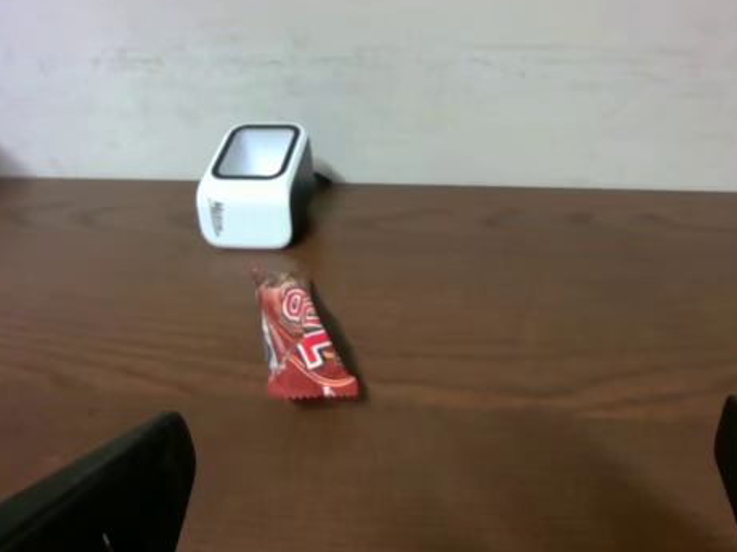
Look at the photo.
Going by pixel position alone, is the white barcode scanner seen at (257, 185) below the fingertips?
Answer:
no
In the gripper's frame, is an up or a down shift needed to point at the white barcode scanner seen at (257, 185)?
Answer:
down
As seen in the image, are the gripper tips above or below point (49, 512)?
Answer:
above
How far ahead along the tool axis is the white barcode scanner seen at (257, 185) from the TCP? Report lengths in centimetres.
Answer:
about 37.3 cm
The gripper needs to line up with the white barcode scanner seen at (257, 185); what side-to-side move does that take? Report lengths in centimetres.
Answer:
left: 16.6 cm
